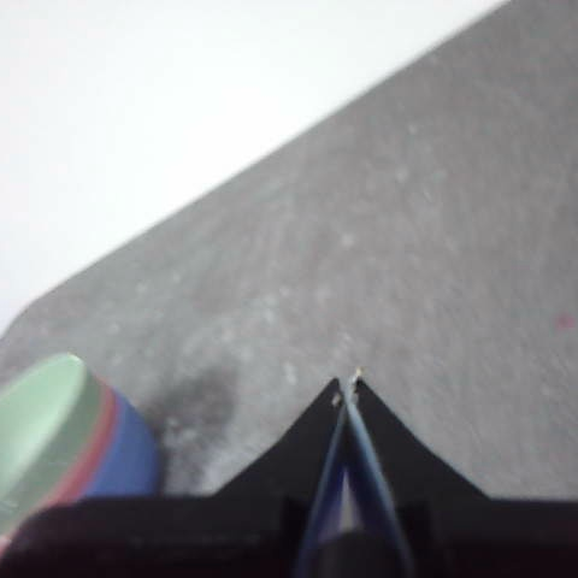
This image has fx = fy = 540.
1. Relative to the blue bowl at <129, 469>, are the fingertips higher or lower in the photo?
The fingertips are higher in the photo.
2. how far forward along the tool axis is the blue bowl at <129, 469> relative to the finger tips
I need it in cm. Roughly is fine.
Roughly 18 cm.
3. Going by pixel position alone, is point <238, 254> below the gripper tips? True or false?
False.
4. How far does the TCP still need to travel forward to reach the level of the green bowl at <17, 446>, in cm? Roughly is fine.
About 24 cm along the axis.
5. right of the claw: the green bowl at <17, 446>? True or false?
False.
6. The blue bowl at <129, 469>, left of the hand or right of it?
Confirmed: left.
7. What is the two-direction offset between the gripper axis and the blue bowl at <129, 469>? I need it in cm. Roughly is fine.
Shift 15 cm left and 17 cm down.
